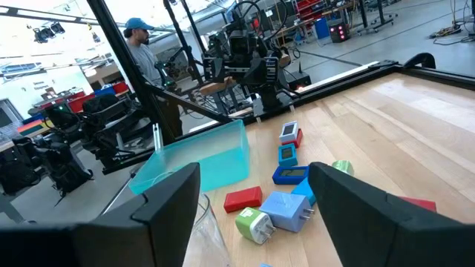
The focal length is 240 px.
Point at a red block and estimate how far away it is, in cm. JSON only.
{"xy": [243, 199], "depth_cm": 39.2}
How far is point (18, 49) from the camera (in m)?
3.64
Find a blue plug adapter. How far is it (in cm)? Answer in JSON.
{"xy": [286, 206], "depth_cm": 32.1}
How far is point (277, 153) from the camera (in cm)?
52.5
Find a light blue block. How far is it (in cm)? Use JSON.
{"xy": [302, 189], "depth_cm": 35.3}
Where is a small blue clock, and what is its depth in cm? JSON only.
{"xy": [287, 155], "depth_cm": 46.1}
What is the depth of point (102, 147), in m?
0.82
